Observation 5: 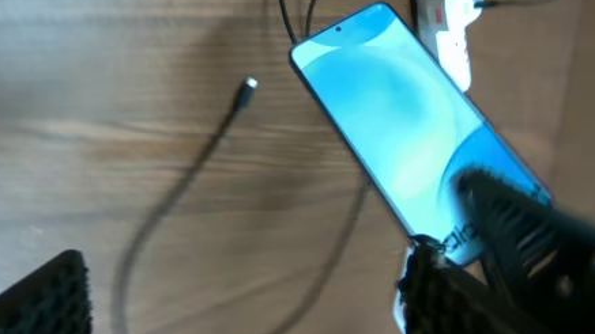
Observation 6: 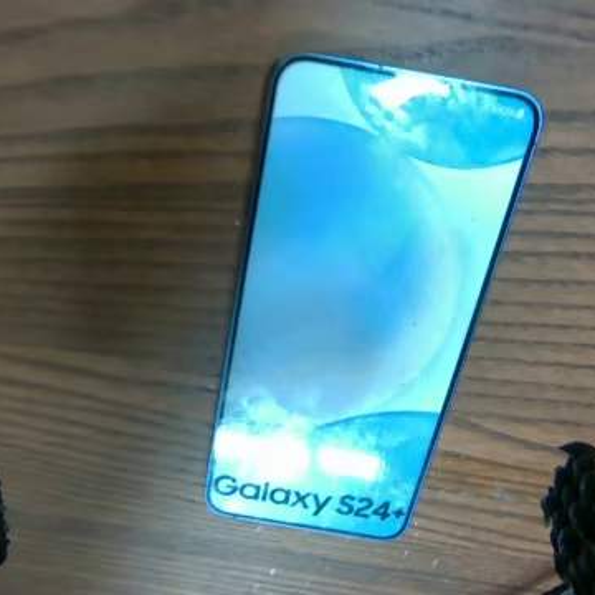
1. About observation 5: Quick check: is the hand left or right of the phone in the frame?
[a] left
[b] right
a
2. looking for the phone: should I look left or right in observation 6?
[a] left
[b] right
b
